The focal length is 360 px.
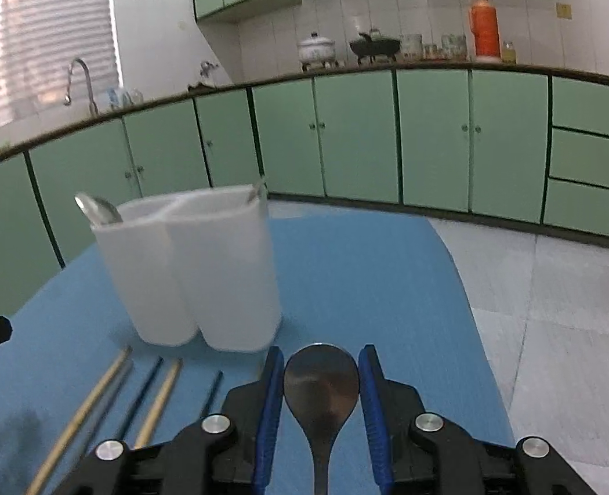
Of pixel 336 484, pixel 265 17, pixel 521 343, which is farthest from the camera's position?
pixel 265 17

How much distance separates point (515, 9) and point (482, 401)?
2143mm

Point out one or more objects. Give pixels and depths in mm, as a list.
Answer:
- white two-part holder [188, 269]: 258 mm
- steel spoon [321, 392]: 107 mm

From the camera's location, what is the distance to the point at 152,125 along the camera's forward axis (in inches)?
61.13

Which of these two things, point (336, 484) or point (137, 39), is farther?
point (137, 39)

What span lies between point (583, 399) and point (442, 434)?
3.130 feet

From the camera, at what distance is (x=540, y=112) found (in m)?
1.190

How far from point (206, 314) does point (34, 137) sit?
140.9 cm

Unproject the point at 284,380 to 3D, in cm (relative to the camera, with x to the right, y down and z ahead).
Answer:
(-0.7, 4.3, 10.9)

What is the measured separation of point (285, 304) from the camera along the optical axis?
0.342 meters

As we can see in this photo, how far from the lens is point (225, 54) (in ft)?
8.060

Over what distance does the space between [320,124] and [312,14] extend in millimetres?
990

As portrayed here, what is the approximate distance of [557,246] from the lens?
1.312 metres

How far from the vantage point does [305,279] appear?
38.0 cm

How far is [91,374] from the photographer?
275 mm

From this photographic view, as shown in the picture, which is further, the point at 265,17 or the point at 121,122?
the point at 265,17

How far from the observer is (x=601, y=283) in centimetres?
102.5

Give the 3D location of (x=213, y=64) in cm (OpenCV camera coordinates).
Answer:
(-67.8, -135.0, 232.9)
